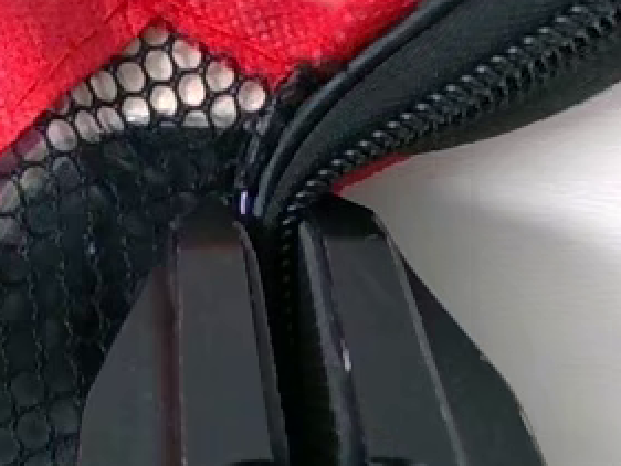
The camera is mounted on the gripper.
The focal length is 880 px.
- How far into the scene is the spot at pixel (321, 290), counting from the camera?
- 75 millimetres
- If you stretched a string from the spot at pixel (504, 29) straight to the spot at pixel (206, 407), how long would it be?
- 44 millimetres
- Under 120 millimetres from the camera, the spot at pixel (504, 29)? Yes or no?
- Yes
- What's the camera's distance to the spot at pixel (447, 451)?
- 65 millimetres
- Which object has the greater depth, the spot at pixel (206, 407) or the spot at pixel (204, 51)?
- The spot at pixel (204, 51)
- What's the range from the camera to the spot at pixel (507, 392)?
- 71 millimetres
